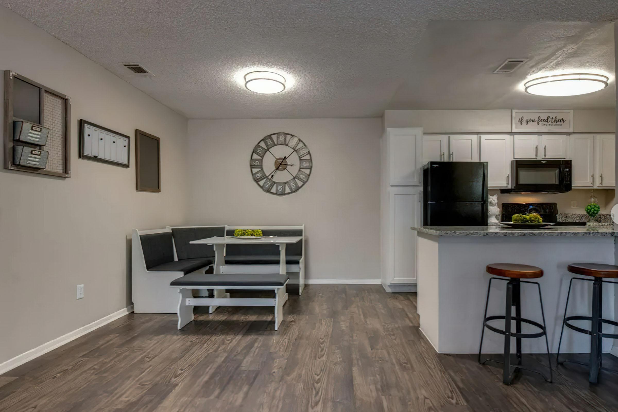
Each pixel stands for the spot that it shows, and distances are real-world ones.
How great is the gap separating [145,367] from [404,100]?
3.83 m

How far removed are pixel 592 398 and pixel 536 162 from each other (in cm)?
354

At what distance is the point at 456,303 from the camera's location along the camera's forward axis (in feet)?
8.66

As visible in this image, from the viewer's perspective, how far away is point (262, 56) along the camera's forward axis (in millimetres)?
3113

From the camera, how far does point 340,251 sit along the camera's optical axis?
5.28 metres

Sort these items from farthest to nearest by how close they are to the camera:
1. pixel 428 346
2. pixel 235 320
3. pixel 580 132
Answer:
pixel 580 132 → pixel 235 320 → pixel 428 346

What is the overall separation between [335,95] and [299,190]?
1580 mm

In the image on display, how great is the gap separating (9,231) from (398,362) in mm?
2701

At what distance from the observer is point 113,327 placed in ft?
10.6

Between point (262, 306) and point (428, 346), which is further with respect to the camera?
point (262, 306)

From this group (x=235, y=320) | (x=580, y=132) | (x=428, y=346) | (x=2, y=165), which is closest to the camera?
(x=2, y=165)

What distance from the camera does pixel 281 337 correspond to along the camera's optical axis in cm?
297

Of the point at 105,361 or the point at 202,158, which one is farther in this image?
the point at 202,158

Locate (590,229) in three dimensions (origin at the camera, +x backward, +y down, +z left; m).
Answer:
(-2.81, 0.18, -2.16)

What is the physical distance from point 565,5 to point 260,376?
300 centimetres

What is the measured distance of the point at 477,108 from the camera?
4.82 meters

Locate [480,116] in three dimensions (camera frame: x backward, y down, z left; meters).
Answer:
(-4.89, -1.19, -2.30)

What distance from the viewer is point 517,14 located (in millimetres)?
2406

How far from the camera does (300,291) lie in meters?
4.57

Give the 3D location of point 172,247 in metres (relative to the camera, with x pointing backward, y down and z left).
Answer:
(-4.34, 0.49, 1.62)

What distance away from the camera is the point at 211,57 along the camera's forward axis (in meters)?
3.11

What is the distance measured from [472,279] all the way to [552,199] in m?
3.51
